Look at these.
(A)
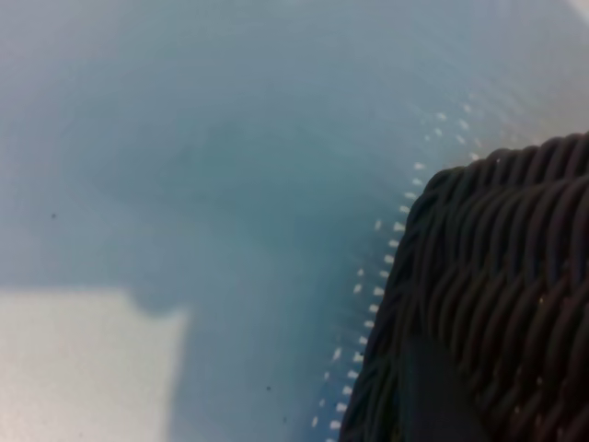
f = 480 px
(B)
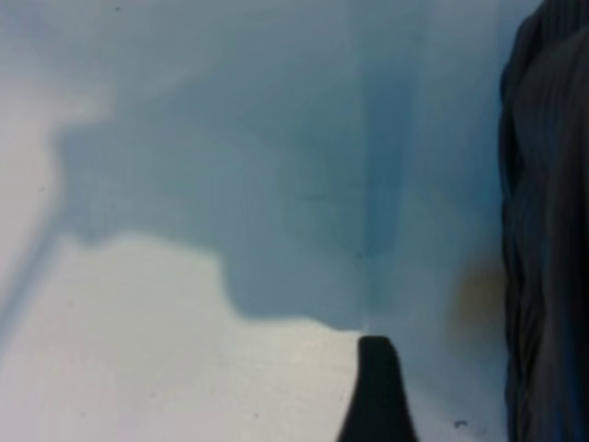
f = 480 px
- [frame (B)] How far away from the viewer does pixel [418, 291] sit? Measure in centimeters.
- approx. 14.3 cm
